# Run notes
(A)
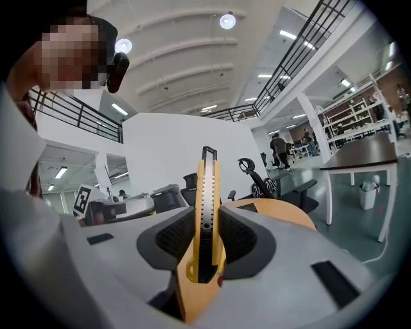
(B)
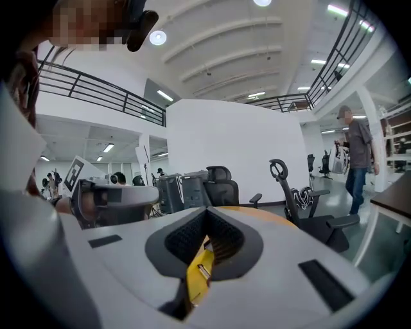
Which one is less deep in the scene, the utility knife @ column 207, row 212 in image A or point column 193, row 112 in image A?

The nearer one is the utility knife @ column 207, row 212 in image A.

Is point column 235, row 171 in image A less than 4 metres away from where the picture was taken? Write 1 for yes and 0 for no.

1

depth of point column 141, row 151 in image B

About 2.11 metres from the camera.

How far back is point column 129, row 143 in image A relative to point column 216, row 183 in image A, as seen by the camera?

I'd say 2.81 metres.

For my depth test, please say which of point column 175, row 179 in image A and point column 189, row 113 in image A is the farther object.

That's point column 189, row 113 in image A.

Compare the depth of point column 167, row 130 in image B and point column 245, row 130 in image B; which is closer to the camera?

Closer: point column 245, row 130 in image B

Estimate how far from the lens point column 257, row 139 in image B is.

2.19 metres, roughly.

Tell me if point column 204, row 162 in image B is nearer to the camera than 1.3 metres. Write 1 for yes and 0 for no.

0

